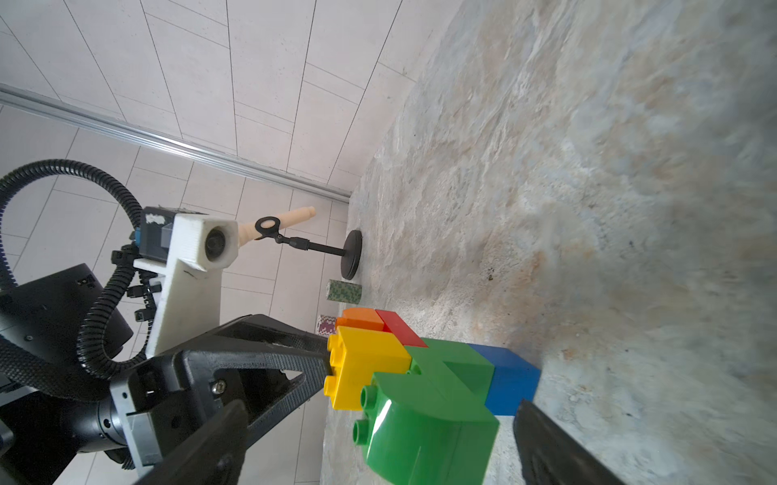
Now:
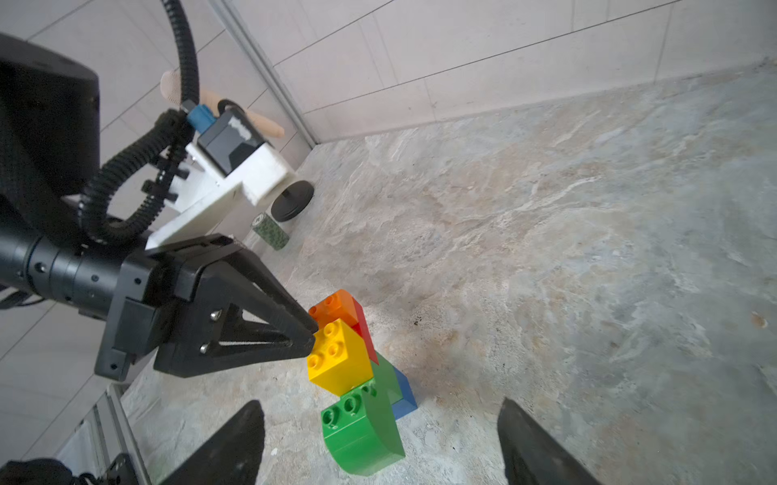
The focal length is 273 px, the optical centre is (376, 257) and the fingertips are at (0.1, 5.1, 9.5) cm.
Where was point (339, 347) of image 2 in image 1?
[341, 350]
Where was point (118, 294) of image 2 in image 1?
[122, 415]
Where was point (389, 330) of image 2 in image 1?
[468, 306]
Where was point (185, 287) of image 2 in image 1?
[172, 379]
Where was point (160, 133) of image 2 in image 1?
[119, 270]
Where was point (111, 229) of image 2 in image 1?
[117, 364]
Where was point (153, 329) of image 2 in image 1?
[158, 431]
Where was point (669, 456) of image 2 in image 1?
out of view
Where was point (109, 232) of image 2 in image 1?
[115, 367]
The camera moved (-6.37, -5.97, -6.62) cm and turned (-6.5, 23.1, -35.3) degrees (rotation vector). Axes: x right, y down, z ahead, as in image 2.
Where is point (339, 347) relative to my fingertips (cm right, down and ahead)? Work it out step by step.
Match in image 1: (341, 350)
Lens distortion: small
Without the rotation = (341, 350) rotated by (6.5, -23.1, 35.3) degrees = (177, 253)
Disparity in x = 177 − 339 = -162 px
Pixels from centre = 177 − 376 = -199 px
Depth = (focal length × move right − pixels from centre × move ahead) ÷ disparity = (273 × (-6.37) − (-199) × (-6.62)) ÷ (-162) = (-1739.01 − 1317.38) ÷ (-162) = -3056.39 ÷ (-162) = 18.9 cm
Right of the camera ≈ -2.6 cm
Down from the camera ≈ 5.8 cm
From the fingertips = (right, down, depth) − fingertips = (-2.6, 5.8, 18.9) − (0.1, 5.1, 9.5) = (-2.7, 0.7, 9.4) cm
Is that point where the fingertips would close? no
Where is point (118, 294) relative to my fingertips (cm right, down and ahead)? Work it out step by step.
Match in image 1: (122, 415)
Lens distortion: small
Without the rotation = (122, 415) rotated by (6.5, -23.1, 35.3) degrees = (-318, 128)
Disparity in x = -318 − 118 = -436 px
Pixels from centre = -318 − 376 = -694 px
Depth = (focal length × move right − pixels from centre × move ahead) ÷ disparity = (273 × (-6.37) − (-694) × (-6.62)) ÷ (-436) = (-1739.01 − 4594.28) ÷ (-436) = -6333.29 ÷ (-436) = 14.5 cm
Right of the camera ≈ -13.7 cm
Down from the camera ≈ 1.8 cm
From the fingertips = (right, down, depth) − fingertips = (-13.7, 1.8, 14.5) − (0.1, 5.1, 9.5) = (-13.8, -3.3, 5.0) cm
Is that point where the fingertips would close? no
